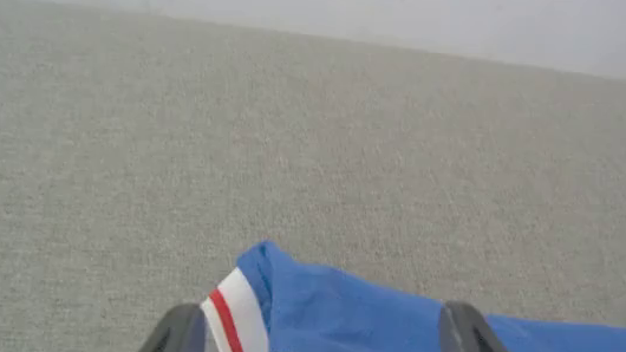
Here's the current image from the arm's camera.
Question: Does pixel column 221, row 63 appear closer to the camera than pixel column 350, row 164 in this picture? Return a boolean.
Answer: false

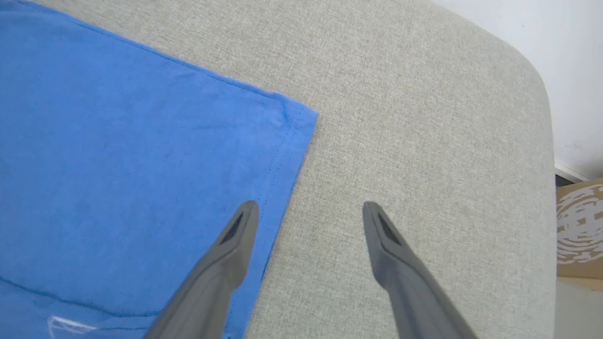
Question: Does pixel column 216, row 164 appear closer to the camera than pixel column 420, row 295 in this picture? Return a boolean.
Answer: false

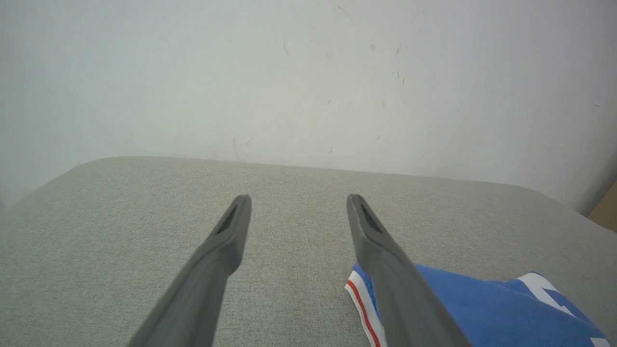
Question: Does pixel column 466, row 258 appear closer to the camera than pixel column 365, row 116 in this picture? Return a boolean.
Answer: true

